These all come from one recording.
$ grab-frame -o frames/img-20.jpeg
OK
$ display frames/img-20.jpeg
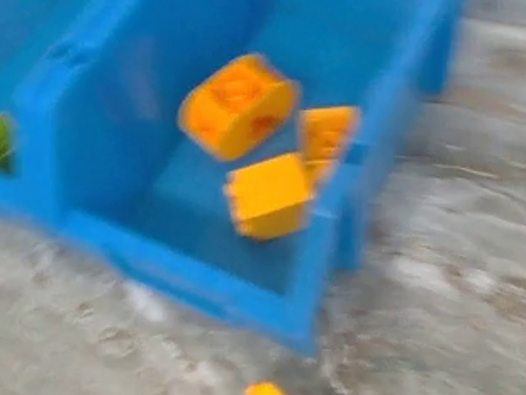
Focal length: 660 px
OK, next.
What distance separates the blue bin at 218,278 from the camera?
approx. 12.5 inches

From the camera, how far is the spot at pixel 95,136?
approx. 13.6 inches

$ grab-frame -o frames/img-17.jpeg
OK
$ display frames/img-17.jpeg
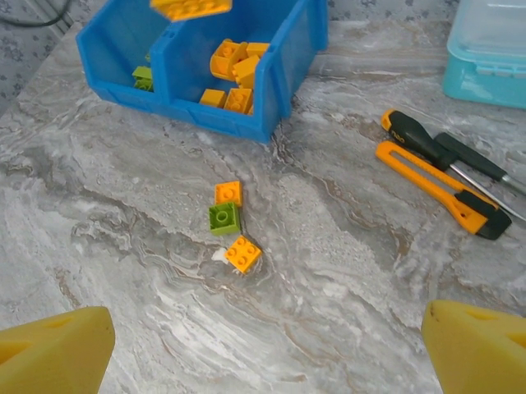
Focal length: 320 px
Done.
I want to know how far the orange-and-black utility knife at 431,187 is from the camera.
approx. 13.5 inches

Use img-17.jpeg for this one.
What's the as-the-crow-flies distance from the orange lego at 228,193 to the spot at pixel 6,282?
approx. 12.8 inches

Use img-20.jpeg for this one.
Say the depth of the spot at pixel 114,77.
approx. 13.5 inches

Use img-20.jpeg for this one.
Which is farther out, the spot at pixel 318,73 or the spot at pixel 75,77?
the spot at pixel 318,73

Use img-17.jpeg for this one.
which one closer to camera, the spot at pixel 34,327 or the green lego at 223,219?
the spot at pixel 34,327

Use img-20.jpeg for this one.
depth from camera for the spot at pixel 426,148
approx. 15.9 inches

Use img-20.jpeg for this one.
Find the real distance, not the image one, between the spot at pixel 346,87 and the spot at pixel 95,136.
approx. 6.6 inches

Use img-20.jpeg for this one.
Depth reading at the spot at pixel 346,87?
approx. 17.0 inches

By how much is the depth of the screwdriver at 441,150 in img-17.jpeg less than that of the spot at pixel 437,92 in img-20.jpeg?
2.8 inches

